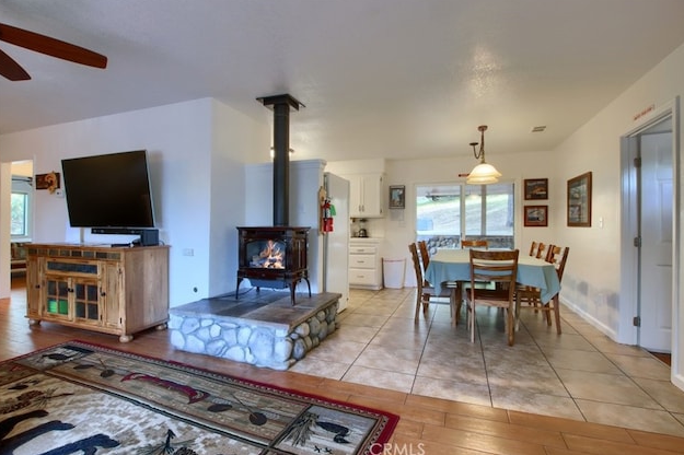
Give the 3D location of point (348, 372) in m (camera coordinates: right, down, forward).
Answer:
(0.05, 1.17, 2.52)

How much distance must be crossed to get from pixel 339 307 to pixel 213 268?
169cm

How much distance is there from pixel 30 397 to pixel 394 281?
5074 mm

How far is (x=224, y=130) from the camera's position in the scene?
3680mm

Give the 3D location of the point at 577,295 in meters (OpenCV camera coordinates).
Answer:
(3.26, 0.95, 4.29)

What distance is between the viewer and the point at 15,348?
3.03 meters

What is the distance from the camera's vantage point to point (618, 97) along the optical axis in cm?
326

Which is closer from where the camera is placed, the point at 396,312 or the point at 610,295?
the point at 610,295

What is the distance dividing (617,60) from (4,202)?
26.4 ft

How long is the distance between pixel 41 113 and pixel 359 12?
14.5 ft

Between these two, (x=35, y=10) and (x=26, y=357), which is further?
(x=26, y=357)

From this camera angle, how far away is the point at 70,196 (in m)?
3.94

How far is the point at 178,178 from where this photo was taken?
3.66m

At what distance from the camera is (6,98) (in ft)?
11.6

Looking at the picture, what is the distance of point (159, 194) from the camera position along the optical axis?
3.77 m

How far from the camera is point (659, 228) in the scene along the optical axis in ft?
9.80

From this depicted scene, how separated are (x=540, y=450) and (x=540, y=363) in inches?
47.8

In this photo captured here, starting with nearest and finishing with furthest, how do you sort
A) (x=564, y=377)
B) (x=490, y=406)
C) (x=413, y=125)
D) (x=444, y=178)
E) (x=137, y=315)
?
(x=490, y=406), (x=564, y=377), (x=137, y=315), (x=413, y=125), (x=444, y=178)

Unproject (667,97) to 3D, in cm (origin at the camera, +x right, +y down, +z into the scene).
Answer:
(265, -106, 251)

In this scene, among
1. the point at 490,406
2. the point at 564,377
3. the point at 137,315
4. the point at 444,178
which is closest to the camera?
the point at 490,406

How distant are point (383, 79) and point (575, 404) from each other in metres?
2.97

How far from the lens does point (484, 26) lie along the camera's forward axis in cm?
217

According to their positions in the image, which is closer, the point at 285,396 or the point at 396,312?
the point at 285,396
